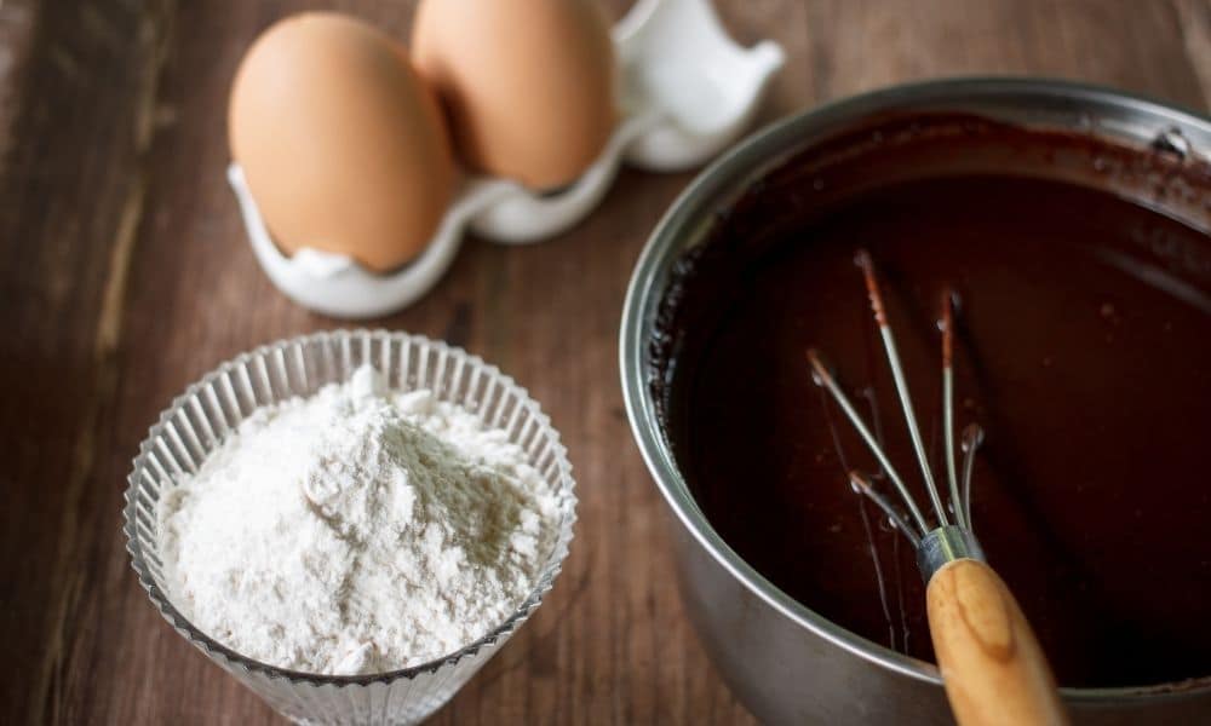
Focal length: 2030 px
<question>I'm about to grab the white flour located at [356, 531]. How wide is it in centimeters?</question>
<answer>about 6.9 centimeters</answer>
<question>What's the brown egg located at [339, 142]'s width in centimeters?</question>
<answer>about 4.2 centimeters</answer>
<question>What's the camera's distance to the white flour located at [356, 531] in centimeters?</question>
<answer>about 35.3 centimeters</answer>
